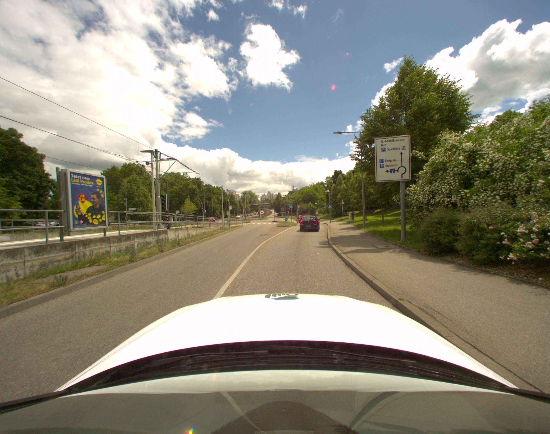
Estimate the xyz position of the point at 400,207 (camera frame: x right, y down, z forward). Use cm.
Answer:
(702, -45, 1190)

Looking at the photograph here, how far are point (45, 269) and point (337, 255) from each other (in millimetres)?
8643

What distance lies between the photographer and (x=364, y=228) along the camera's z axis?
1641 centimetres

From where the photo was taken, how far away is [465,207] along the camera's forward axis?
20.8 ft

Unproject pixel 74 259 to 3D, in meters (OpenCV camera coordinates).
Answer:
(-6.17, 1.30, 6.21)

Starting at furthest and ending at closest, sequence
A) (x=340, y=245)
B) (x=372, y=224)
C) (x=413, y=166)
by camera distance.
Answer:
1. (x=372, y=224)
2. (x=413, y=166)
3. (x=340, y=245)

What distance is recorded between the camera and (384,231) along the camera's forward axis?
41.7ft

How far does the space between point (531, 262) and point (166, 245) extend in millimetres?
11935

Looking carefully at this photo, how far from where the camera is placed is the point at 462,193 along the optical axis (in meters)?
6.39

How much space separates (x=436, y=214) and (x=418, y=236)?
853 millimetres

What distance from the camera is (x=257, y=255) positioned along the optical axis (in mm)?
7977

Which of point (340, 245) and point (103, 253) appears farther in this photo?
point (340, 245)

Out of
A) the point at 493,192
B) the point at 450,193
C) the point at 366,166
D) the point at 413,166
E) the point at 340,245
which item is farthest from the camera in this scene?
the point at 366,166

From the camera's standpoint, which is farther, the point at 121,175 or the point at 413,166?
the point at 121,175

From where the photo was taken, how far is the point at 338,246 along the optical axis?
8929 mm

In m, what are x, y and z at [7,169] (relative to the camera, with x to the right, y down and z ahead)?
(-30.28, -5.08, 22.95)

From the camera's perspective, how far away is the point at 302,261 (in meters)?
6.84

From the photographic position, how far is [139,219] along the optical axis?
113 feet

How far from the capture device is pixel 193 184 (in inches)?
2821

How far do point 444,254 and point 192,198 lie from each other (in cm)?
6658

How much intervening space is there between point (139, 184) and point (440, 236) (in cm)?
4164

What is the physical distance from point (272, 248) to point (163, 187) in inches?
3036
